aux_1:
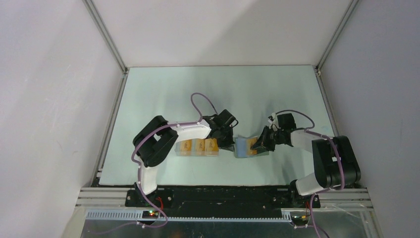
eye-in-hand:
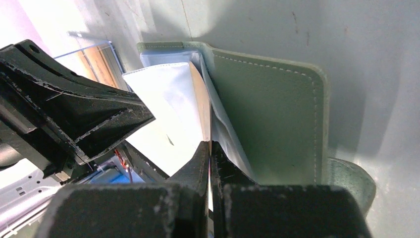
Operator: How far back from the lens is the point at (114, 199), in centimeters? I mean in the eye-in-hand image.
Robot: 3.3 cm
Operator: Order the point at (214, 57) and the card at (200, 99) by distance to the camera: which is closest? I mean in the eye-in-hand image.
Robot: the point at (214, 57)
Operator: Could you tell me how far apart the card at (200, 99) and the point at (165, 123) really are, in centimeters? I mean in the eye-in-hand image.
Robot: 5.3 cm
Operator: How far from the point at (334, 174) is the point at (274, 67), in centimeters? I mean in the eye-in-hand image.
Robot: 5.9 cm
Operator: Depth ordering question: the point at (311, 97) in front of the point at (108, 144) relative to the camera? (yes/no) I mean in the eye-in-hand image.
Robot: yes
